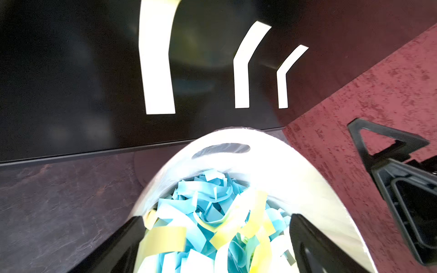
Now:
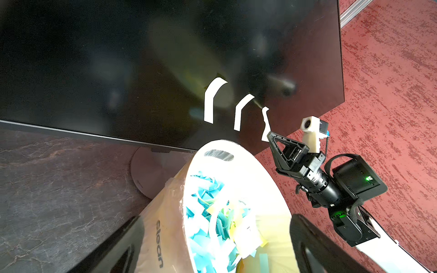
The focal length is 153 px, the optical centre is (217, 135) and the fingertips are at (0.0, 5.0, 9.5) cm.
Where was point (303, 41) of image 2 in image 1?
out of view
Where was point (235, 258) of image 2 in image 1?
out of view
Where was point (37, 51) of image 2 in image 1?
out of view
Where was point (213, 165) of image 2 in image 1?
[221, 161]
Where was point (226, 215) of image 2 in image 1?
[241, 246]
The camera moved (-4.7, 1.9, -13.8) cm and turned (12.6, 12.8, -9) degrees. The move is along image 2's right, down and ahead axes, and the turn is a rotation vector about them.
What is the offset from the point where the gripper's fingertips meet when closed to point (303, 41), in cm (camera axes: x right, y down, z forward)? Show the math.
In image 1: out of view, so can't triangulate
Depth ≈ 22.1 cm
Right of the camera ≈ 12.5 cm
Down from the camera ≈ -12.7 cm
Offset = (right, down, depth) - fingertips = (12.5, -12.7, 22.1) - (0.0, 5.0, 9.5) = (12.5, -17.7, 12.6) cm
If I closed now, would that point be between the fingertips? no
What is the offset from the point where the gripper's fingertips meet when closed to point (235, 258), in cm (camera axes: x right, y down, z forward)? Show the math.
In image 1: out of view, so can't triangulate
Depth ≈ 27.0 cm
Right of the camera ≈ 3.2 cm
Down from the camera ≈ 20.3 cm
Offset = (right, down, depth) - fingertips = (3.2, 20.3, 27.0) - (0.0, 5.0, 9.5) = (3.2, 15.3, 17.5) cm
If I closed now, would that point be between the fingertips? no
